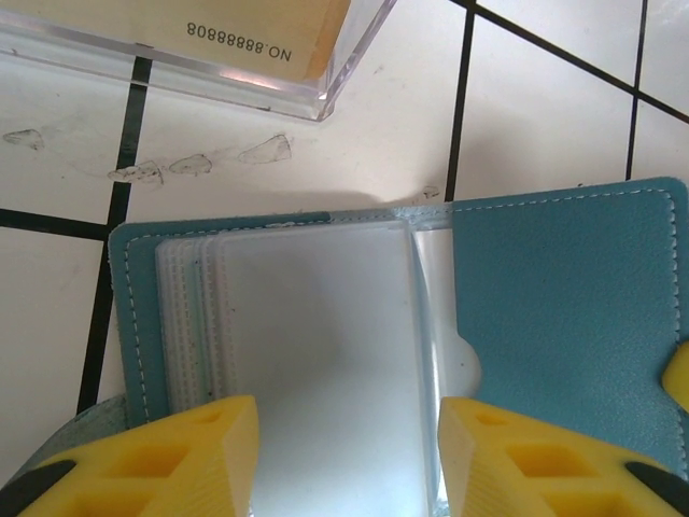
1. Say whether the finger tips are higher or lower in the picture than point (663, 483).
Higher.
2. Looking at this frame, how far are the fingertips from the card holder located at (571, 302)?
6.7 cm.
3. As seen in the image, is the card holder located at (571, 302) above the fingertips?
Yes.
